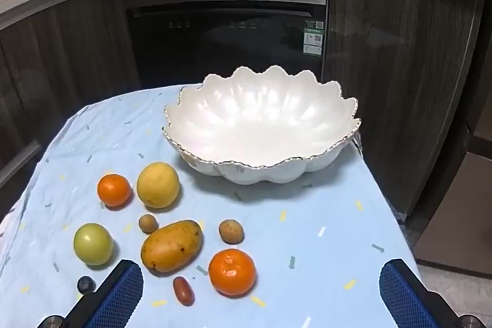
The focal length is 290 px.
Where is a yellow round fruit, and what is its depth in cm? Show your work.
Pixel: (159, 185)
Edges: (158, 162), (158, 208)
Apparent size = 208 - 162 = 46 px
Real size: about 5.7 cm
Distance = focal length * real size / apparent size = 290 * 5.7 / 46 = 35.9 cm
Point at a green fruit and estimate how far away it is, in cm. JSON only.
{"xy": [94, 244], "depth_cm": 26.6}
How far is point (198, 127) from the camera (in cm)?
45.6
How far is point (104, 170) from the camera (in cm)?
40.9
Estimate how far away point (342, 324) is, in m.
0.236
